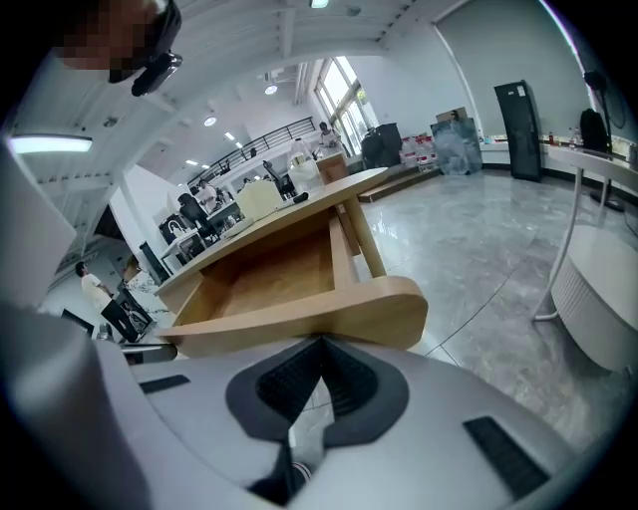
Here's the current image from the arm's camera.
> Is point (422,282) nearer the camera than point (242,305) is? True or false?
false
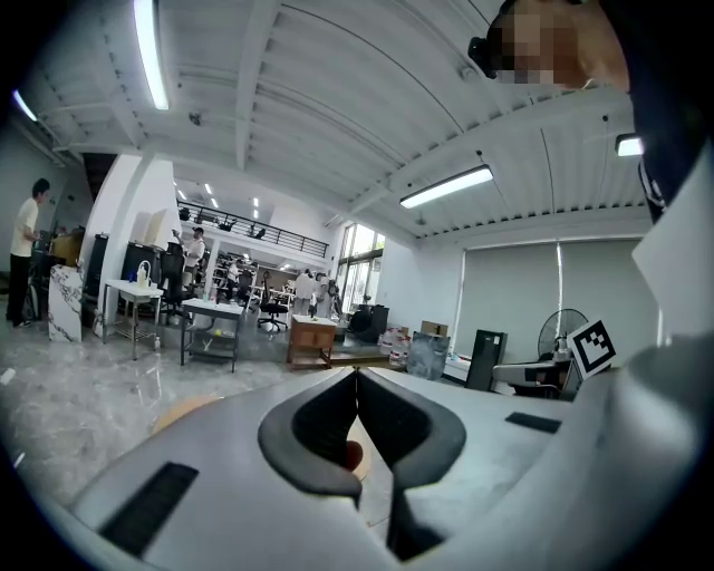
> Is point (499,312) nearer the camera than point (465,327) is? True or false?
true
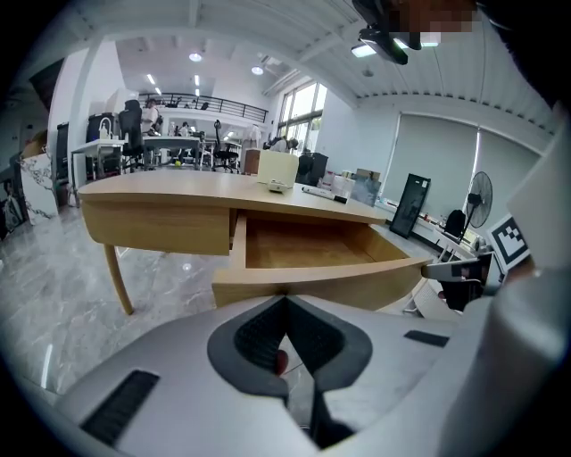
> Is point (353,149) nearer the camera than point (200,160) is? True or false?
true
